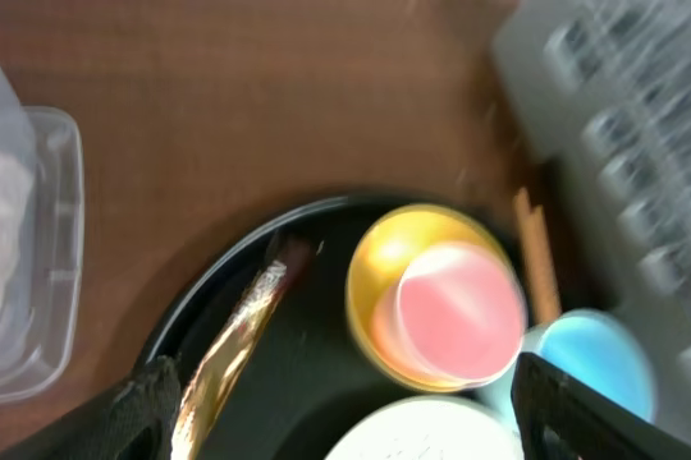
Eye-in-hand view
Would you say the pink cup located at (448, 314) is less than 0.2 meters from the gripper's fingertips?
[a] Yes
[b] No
a
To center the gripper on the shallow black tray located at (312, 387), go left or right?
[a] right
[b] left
b
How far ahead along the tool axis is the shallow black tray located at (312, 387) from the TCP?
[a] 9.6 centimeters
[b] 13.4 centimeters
b
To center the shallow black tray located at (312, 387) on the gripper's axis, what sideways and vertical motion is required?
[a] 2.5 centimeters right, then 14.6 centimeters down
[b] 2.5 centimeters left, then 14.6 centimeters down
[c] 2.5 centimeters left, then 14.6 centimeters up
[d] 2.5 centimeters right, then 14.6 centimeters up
b
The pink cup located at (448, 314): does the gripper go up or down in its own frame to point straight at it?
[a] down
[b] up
a
